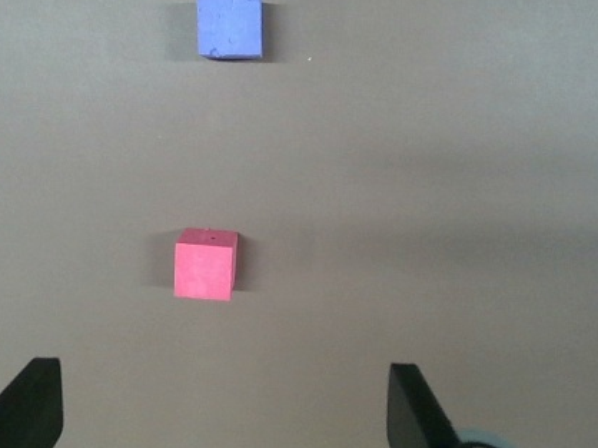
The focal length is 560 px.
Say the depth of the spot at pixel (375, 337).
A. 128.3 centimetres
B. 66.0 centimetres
B. 66.0 centimetres

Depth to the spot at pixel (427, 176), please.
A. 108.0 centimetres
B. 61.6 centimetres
B. 61.6 centimetres

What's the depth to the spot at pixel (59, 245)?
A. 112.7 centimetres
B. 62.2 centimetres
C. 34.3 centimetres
B. 62.2 centimetres

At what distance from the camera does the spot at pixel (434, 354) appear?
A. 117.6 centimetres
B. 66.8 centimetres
B. 66.8 centimetres

